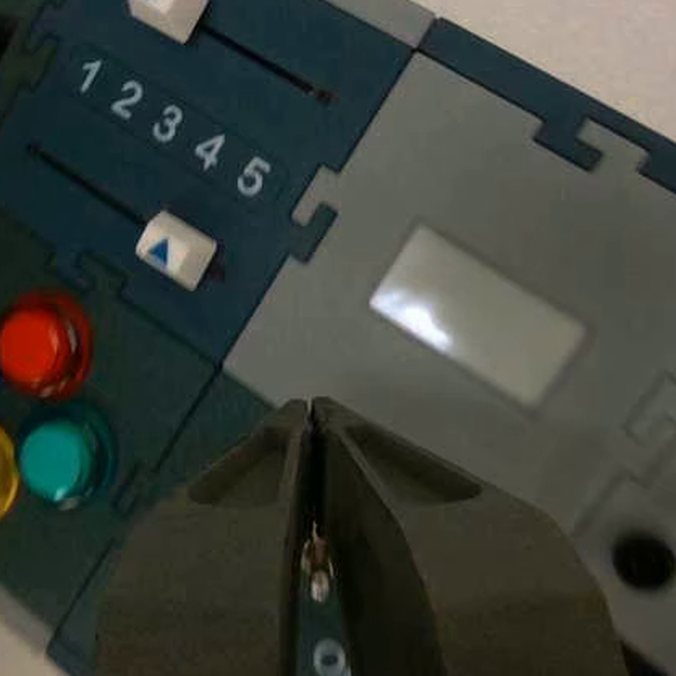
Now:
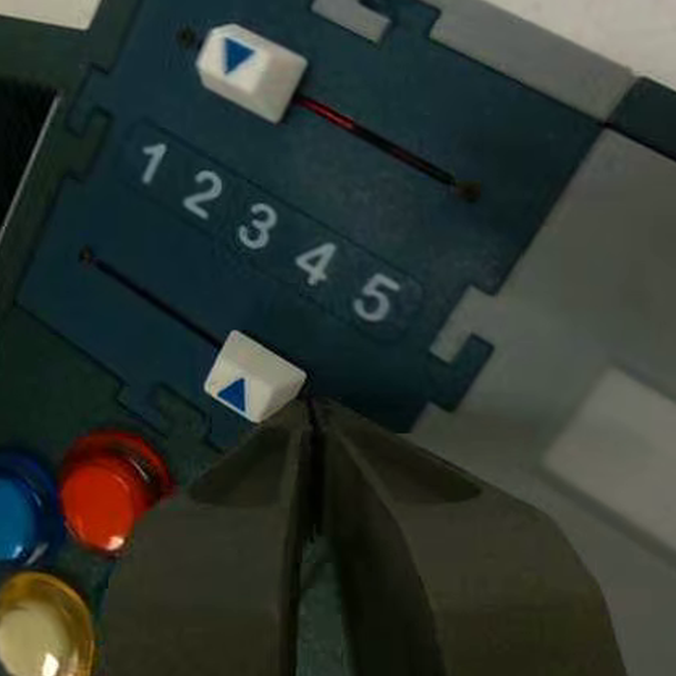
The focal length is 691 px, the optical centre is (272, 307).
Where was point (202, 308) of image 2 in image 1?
[122, 188]
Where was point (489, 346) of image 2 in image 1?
[333, 212]
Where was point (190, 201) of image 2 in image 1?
[117, 105]
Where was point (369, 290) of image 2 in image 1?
[248, 170]
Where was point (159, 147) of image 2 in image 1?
[95, 64]
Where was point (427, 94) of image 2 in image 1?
[295, 26]
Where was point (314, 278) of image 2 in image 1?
[208, 163]
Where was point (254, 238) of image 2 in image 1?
[165, 133]
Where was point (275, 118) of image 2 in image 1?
[183, 39]
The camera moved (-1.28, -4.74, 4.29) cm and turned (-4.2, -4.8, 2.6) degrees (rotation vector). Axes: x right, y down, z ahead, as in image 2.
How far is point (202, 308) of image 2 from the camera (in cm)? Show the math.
In image 1: (122, 188)
Lens distortion: small
Without the rotation = (122, 188) rotated by (4.2, 4.8, -2.6) degrees = (174, 143)
Shift in y = 143 - 308 = -165 px
Pixels from centre = 143 - 307 = -164 px
Depth = (focal length * move down - pixels from centre * move ahead) / shift = (691 * (-4.74) - (-164) * 4.29) / (-165) = (-3275.34 - (-703.56)) / (-165) = -2571.78 / (-165) = 15.6 cm
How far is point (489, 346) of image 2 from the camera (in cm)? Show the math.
In image 1: (333, 212)
Lens distortion: small
Without the rotation = (333, 212) rotated by (4.2, 4.8, -2.6) degrees = (387, 154)
Shift in y = 154 - 346 = -192 px
Pixels from centre = 154 - 307 = -153 px
Depth = (focal length * move down - pixels from centre * move ahead) / shift = (691 * (-4.74) - (-153) * 4.29) / (-192) = (-3275.34 - (-656.37)) / (-192) = -2618.97 / (-192) = 13.6 cm
